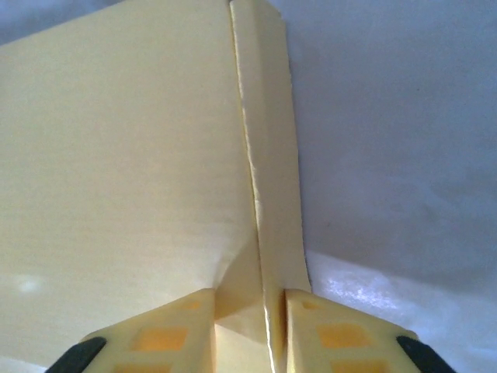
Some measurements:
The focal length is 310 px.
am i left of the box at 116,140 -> no
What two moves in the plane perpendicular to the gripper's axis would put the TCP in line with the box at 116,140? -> left by 4.8 centimetres, up by 4.1 centimetres
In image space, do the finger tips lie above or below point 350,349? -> above
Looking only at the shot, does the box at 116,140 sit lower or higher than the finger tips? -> higher
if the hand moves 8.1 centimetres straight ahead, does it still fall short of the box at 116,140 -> no
